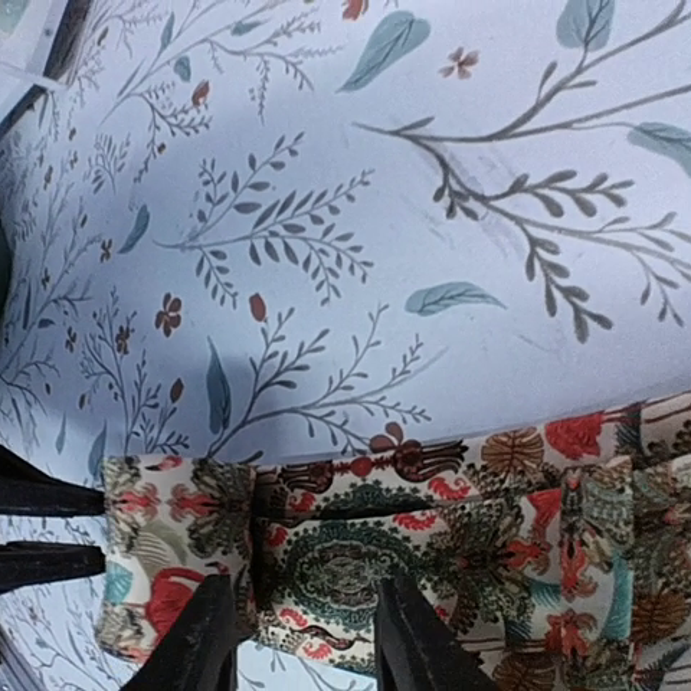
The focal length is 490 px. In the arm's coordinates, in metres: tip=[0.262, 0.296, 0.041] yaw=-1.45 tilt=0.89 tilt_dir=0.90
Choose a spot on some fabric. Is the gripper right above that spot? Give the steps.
Fabric: pixel (582, 550)
Where the gripper would land: (305, 593)
Offset right in the image ≈ 0.053 m
Offset up in the image ≈ 0.012 m
Image right, in the arm's axes = (cos(yaw), sin(yaw)) = (cos(-1.45), sin(-1.45)) = (0.121, -0.993)
Image up, in the arm's axes = (-sin(yaw), cos(yaw)) = (0.993, 0.121)
Move = offset right × image right + offset up × image up = 0.053 × (0.121, -0.993) + 0.012 × (0.993, 0.121) = (0.018, -0.051) m
New position = tip + move = (0.262, 0.296) + (0.018, -0.051) = (0.280, 0.245) m
Length of the move = √(0.018² + (-0.051)²) = 0.054 m
Lined up (within 0.02 m)? 0.054 ≥ 0.02, so no
